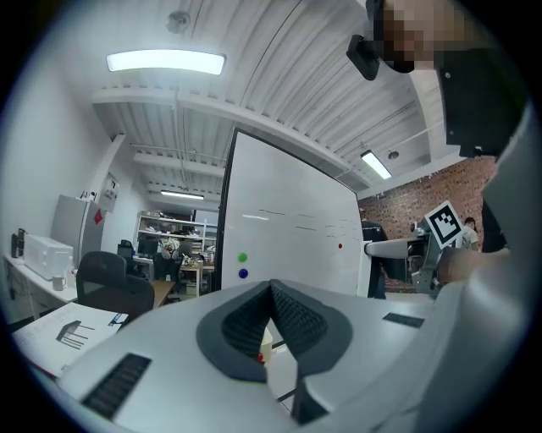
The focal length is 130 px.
Comparing pixel [265, 180] and pixel [313, 125], the more distant object is pixel [313, 125].
Taking pixel [343, 228] as the reference, pixel [331, 112] is farther away by 0.65 meters.
The camera is separated from pixel [257, 178] by 0.52 meters.
Measured from the camera, the farther of pixel [201, 162] and pixel [331, 115] is pixel [201, 162].
